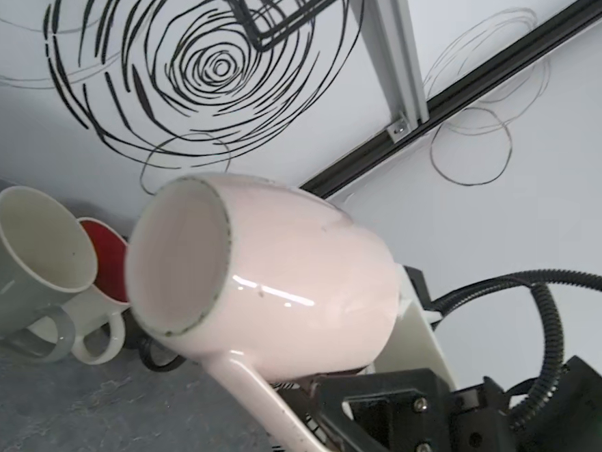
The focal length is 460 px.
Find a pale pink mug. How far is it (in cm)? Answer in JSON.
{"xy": [261, 283], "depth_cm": 14.7}
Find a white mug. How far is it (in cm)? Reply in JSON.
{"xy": [97, 306], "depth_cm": 39.3}
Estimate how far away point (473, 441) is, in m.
0.22
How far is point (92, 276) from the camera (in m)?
0.35
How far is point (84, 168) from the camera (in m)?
0.50
